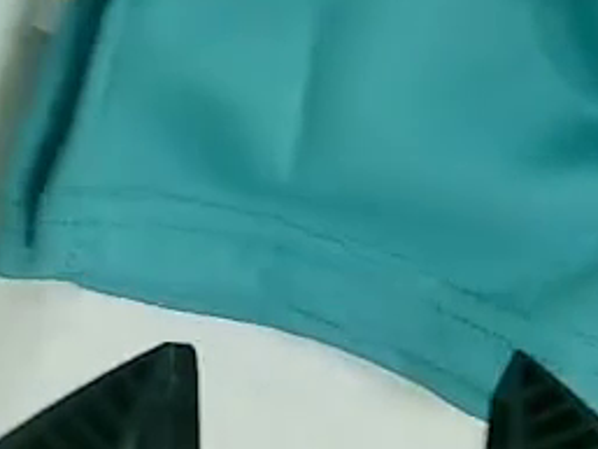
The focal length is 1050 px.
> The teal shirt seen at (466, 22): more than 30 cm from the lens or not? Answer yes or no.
No.
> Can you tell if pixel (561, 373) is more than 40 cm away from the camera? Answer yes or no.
No.
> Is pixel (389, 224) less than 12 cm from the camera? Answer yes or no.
No.
